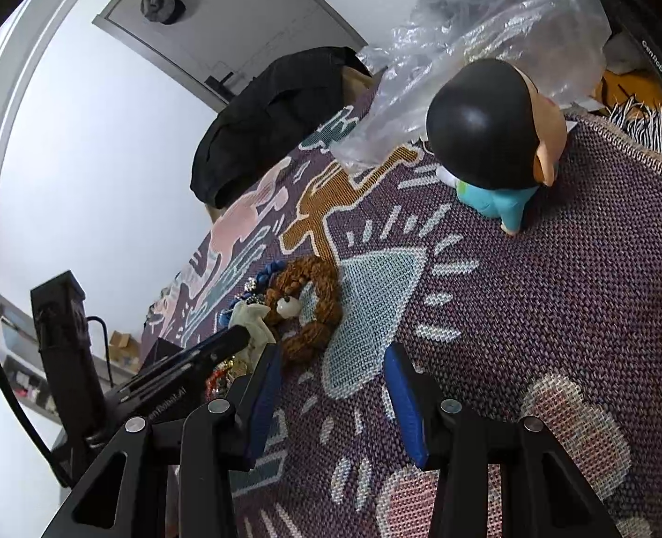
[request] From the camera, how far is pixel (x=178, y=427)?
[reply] Around 0.070 metres.
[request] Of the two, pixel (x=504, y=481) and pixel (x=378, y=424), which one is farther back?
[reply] Pixel (x=378, y=424).
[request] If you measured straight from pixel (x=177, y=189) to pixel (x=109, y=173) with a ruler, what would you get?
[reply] Around 0.510 metres.
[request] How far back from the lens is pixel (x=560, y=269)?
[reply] Around 0.106 metres.
